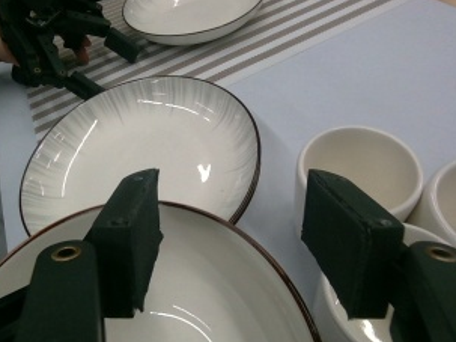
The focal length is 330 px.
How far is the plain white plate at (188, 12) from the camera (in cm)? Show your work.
Physical size: about 15.3 cm
Opposite edges: (124, 19), (250, 19)
Size in the image = 250 - 124 = 126 px
Depth = focal length * physical size / size in the image = 330 * 15.3 / 126 = 40.1 cm
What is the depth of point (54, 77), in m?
0.31
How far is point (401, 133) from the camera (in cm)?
26.4
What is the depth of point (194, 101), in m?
0.29
